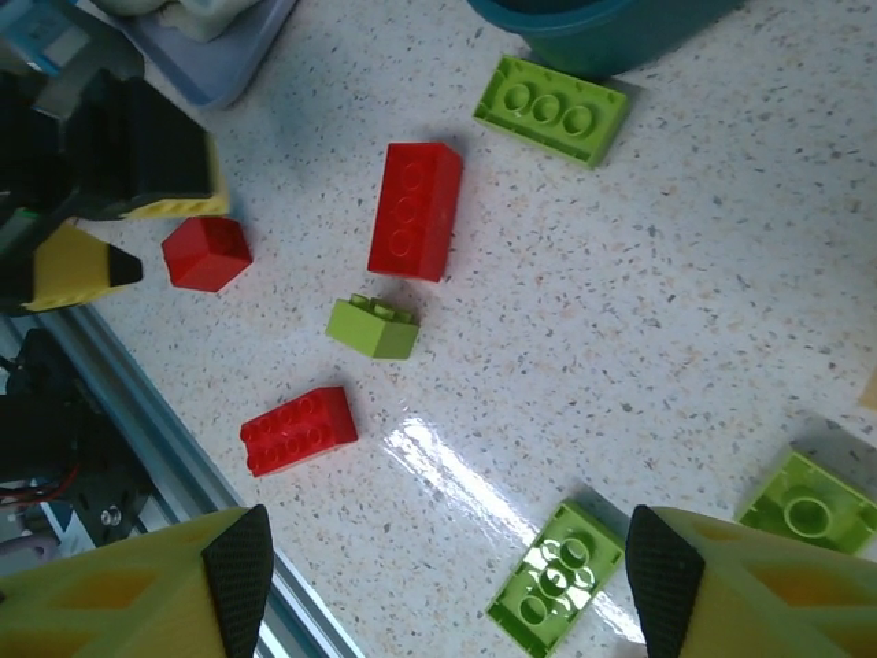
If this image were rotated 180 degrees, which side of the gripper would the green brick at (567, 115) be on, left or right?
left
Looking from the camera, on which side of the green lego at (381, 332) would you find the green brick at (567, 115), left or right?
right
